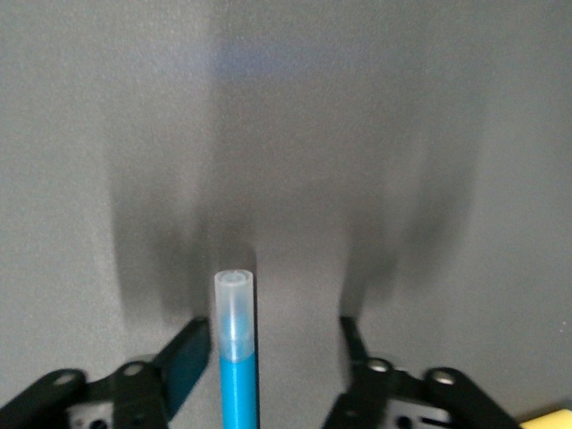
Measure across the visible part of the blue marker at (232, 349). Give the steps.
Real size ~ 1.4 cm
Endpoints: (219, 350), (254, 349)
Size in the image = sqrt((254 - 219)**2 + (350 - 349)**2) = 35 px
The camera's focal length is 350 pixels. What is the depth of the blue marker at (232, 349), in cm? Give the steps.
Depth = focal length * real size / size in the image = 350 * 1.4 / 35 = 14.0 cm
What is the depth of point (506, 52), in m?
0.135
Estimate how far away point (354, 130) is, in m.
0.134
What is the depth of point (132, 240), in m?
0.133
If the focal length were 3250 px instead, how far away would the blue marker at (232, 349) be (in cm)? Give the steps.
Depth = focal length * real size / size in the image = 3250 * 1.4 / 35 = 130.0 cm
